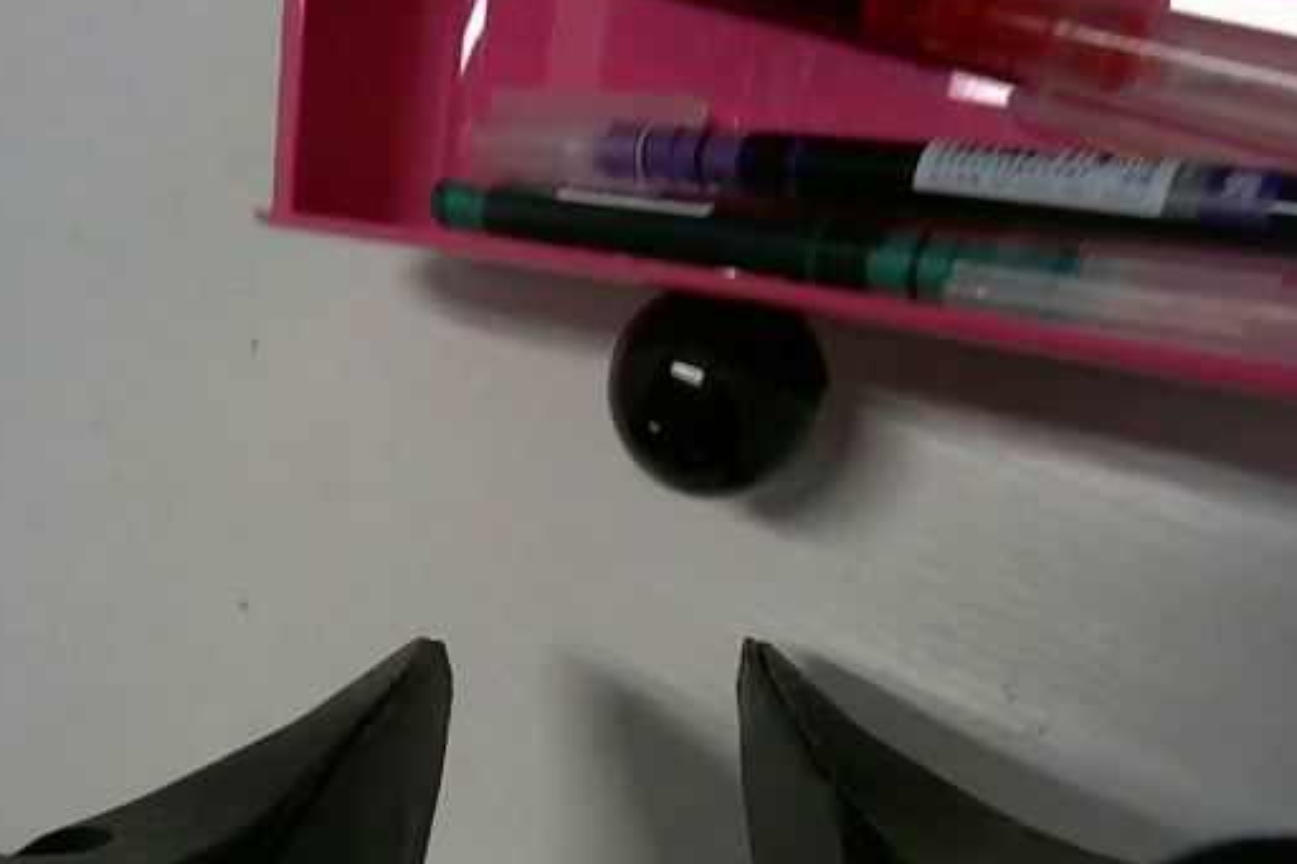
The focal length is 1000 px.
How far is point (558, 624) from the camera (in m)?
0.185
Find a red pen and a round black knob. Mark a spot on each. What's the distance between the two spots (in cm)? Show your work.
Red pen: at (1108, 67), depth: about 12.2 cm
Round black knob: at (720, 383), depth: about 13.0 cm
Offset in the image plane: about 6.1 cm
Depth offset = 13.0 - 12.2 = 0.8 cm
Straight-line distance = sqrt(offset in the image plane^2 + depth offset^2) = sqrt(6.1^2 + 0.8^2) = 6.2 cm
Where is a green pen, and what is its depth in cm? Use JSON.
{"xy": [1255, 312], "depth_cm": 12.0}
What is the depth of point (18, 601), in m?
0.299
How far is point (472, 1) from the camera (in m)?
0.180
